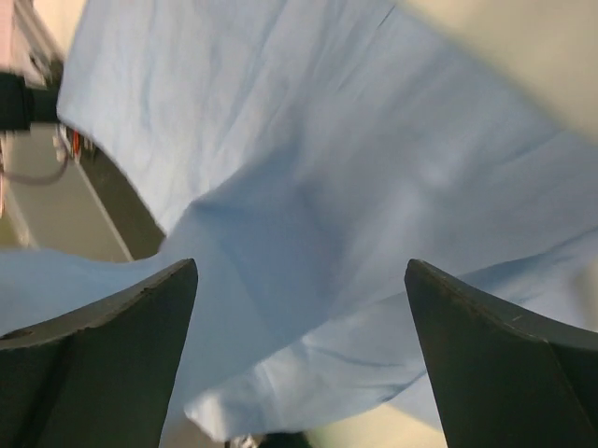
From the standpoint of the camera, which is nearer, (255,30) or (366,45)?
(366,45)

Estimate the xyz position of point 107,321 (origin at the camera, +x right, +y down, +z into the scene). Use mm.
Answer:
(-46, 22, 85)

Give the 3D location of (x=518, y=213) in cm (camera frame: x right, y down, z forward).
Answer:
(12.4, -0.8, 20.9)

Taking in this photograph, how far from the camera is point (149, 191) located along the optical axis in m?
0.483

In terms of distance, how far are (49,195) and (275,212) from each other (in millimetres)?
629

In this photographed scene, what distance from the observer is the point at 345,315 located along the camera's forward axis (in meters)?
0.311

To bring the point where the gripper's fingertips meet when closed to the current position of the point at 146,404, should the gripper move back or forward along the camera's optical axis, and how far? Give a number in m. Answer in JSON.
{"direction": "back", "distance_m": 0.046}

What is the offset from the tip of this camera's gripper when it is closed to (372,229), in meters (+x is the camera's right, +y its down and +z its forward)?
(0.054, -0.015, 0.129)

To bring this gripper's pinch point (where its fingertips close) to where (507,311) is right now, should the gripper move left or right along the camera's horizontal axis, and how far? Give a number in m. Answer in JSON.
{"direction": "right", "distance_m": 0.052}

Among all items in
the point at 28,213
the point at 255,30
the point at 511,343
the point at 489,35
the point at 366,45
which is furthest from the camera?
the point at 28,213

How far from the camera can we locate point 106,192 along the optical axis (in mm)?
567

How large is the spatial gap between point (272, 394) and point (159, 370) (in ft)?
0.974

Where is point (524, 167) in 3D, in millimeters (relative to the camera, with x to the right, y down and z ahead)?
(127, -34, 207)

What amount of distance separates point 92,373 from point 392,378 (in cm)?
25.1

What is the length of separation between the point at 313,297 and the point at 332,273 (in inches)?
1.26

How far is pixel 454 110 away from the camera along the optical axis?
9.09 inches

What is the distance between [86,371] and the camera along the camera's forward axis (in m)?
0.076

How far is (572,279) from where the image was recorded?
20.5 cm

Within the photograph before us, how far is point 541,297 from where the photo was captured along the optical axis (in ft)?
0.685

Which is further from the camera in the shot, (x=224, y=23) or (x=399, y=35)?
(x=224, y=23)

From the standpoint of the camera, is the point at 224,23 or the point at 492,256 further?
the point at 224,23

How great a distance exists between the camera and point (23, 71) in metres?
0.711

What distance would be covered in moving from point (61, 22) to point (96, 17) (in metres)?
0.141

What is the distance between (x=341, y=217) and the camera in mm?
297

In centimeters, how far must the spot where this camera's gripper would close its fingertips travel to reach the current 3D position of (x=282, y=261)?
19.0

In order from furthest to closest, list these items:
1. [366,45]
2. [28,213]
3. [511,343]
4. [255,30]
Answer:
[28,213]
[255,30]
[366,45]
[511,343]

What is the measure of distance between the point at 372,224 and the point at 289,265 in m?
0.095
